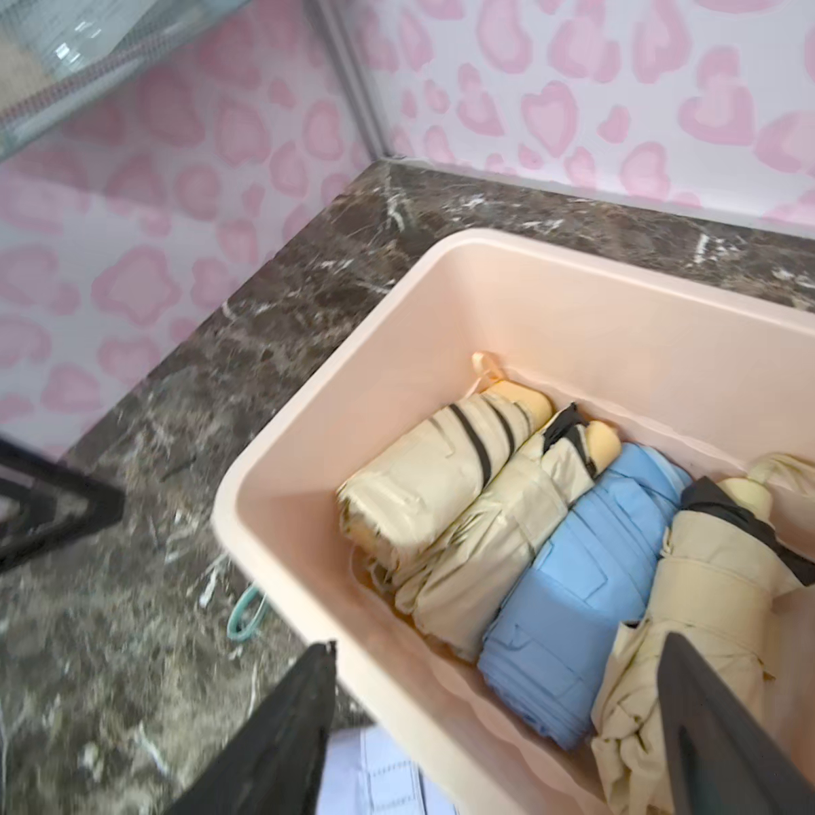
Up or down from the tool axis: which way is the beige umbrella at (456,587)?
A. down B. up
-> A.
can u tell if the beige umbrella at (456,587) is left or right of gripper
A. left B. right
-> A.
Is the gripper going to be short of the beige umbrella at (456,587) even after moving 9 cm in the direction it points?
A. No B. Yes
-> B.
